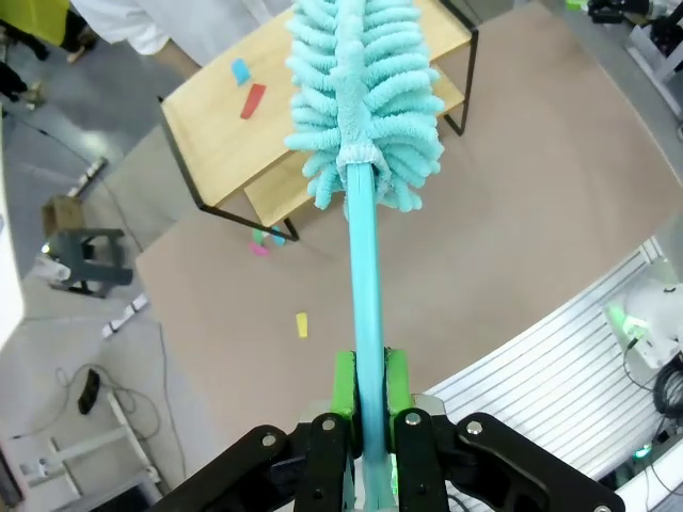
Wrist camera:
Q: In this image, which is closer: the spot at (635,174) or the duster at (363,86)? Reply in plain English.
A: Between the spot at (635,174) and the duster at (363,86), the one closer to the camera is the duster at (363,86).
Q: In this image, which is closer: the spot at (411,416) or the shelf at (215,149)? Reply in plain English.
A: Between the spot at (411,416) and the shelf at (215,149), the one closer to the camera is the spot at (411,416).
Q: In this image, which is closer: the spot at (139,42) or the spot at (258,460)? Reply in plain English.
A: Between the spot at (139,42) and the spot at (258,460), the one closer to the camera is the spot at (258,460).
Q: In this image, which is closer: the spot at (536,237) or the spot at (86,168)? Reply in plain English.
A: Between the spot at (536,237) and the spot at (86,168), the one closer to the camera is the spot at (536,237).
Q: Range to the spot at (520,118)? Reply in plain English.
A: The distance between the lens and the spot at (520,118) is 28.0 inches.
